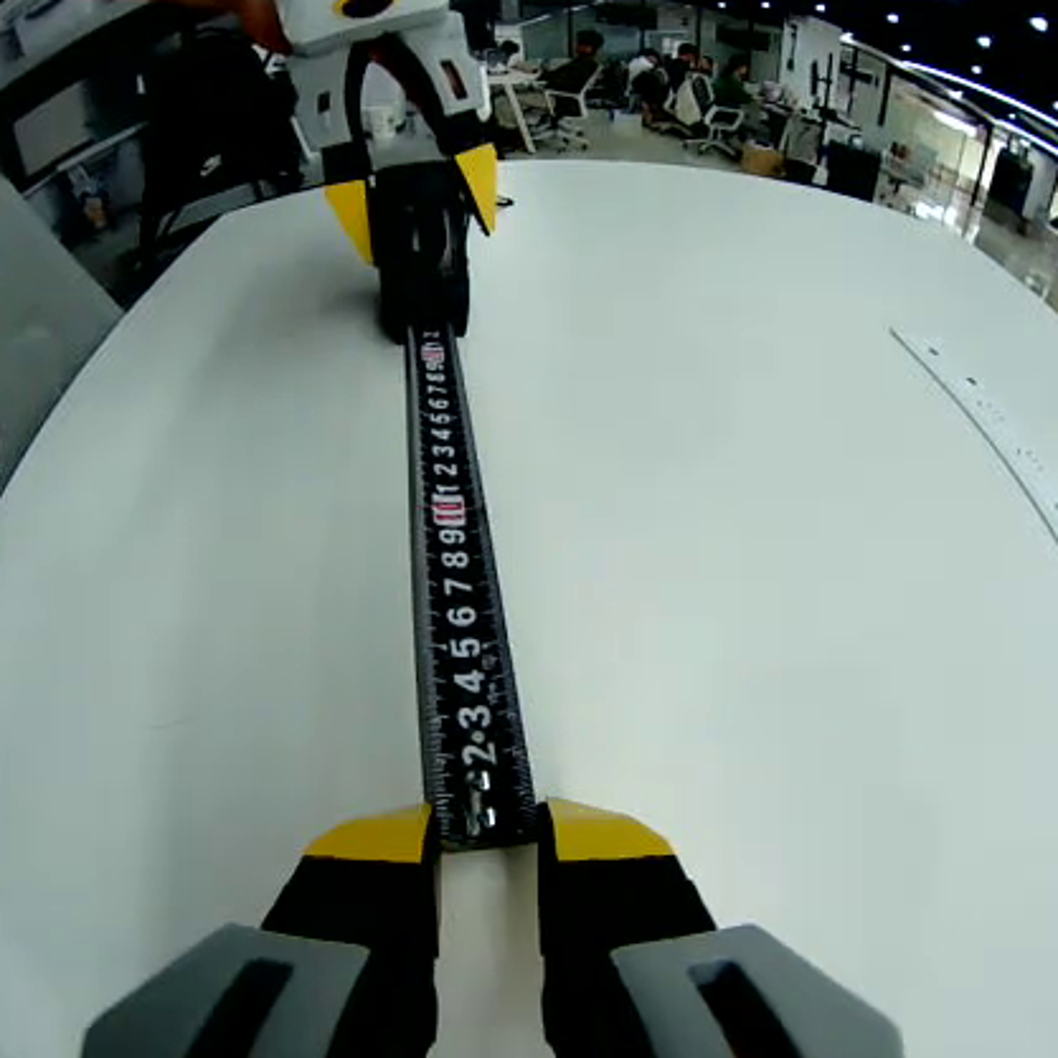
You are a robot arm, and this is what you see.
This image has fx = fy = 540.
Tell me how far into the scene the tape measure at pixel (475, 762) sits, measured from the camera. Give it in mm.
117
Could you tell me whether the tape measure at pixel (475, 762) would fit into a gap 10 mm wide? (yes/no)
No
